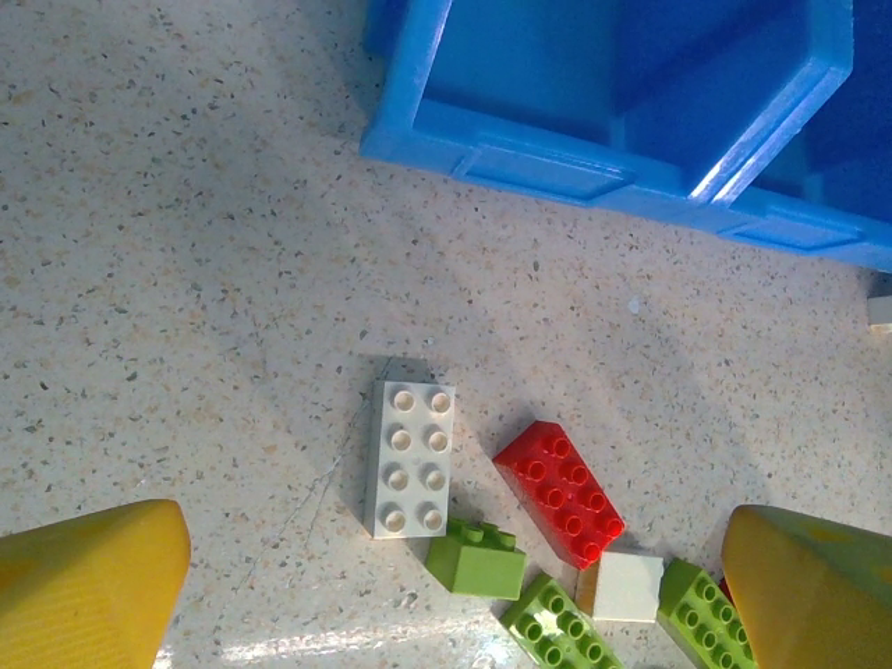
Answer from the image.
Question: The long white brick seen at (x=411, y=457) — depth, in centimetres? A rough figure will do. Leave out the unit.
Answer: 22

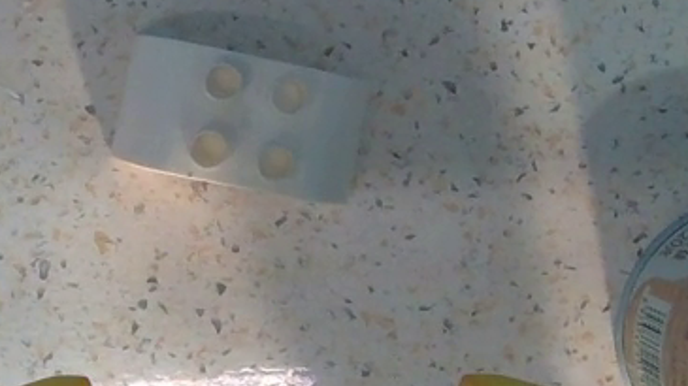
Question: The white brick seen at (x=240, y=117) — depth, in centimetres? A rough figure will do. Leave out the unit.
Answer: 17

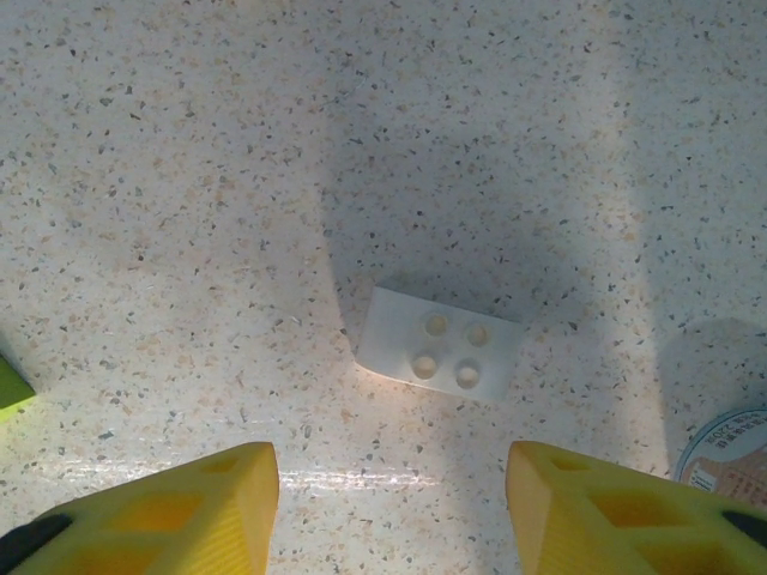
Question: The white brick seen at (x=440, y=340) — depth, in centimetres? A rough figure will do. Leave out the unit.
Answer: 17

